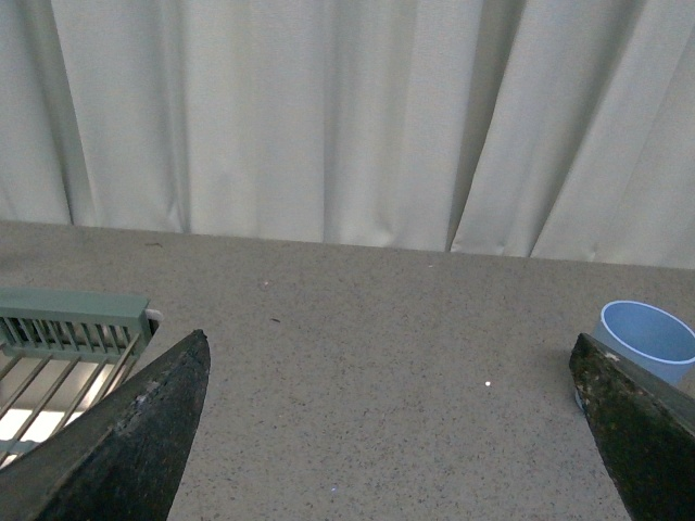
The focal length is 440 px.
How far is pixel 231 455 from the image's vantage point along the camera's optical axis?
0.37m

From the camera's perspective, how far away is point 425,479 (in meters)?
0.36

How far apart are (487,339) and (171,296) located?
39.2cm

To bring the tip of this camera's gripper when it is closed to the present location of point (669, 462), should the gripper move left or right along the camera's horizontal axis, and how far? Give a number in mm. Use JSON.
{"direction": "right", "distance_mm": 44}

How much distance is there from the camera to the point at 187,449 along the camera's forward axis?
0.09 metres

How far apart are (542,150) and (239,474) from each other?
0.54 meters

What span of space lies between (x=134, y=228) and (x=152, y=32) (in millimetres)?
287

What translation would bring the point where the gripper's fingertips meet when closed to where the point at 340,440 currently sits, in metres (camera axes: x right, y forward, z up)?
(-0.016, 0.285, -0.136)

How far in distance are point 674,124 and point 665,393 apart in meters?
0.64

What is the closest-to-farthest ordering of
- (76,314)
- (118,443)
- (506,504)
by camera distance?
(118,443) < (506,504) < (76,314)

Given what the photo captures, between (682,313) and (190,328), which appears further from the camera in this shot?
(682,313)

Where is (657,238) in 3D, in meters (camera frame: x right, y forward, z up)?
(0.469, 0.649, 0.044)

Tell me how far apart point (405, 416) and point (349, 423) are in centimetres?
5.5

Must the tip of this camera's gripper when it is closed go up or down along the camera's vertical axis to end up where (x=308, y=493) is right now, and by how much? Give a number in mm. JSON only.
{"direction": "down", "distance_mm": 162}

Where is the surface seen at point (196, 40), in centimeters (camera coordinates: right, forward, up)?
(-18.3, 52.2, 27.5)

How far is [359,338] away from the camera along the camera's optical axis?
0.50 metres

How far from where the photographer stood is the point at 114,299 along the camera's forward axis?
0.50 m

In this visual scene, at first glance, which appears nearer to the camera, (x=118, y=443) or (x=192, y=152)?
(x=118, y=443)

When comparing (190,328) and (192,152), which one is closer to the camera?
(190,328)

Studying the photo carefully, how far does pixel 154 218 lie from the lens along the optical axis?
2.195 ft

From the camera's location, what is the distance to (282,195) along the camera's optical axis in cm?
63.0

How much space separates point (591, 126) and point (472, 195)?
16.9 cm

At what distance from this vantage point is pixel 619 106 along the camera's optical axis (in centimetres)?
53.2

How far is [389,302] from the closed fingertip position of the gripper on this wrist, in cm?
46.1

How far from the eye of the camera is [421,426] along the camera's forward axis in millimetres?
406

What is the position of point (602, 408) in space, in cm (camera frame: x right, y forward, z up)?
(5.2, 8.8, -2.9)

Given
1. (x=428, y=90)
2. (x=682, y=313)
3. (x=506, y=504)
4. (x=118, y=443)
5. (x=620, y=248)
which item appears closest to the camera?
(x=118, y=443)
